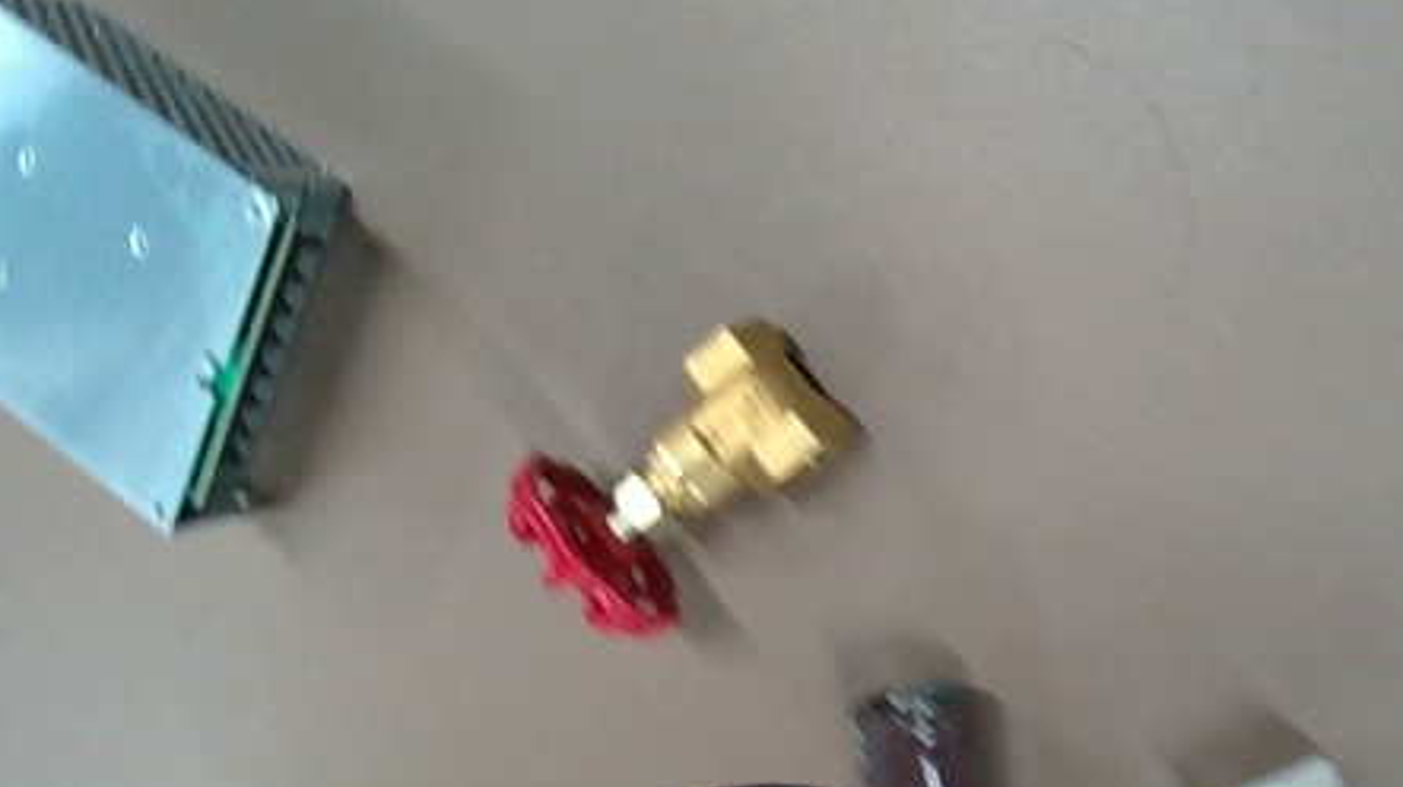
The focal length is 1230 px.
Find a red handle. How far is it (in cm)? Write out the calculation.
Pixel: (626, 588)
Endpoints: (517, 471), (658, 631)
Apparent size = √((658 − 517)² + (631 − 471)²) = 213 px
Real size ≈ 4.9 cm
Depth = focal length × real size ÷ apparent size = 1230 × 4.9 ÷ 213 = 28.3 cm
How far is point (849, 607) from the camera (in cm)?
30.2
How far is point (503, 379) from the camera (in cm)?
32.2
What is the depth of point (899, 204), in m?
0.277
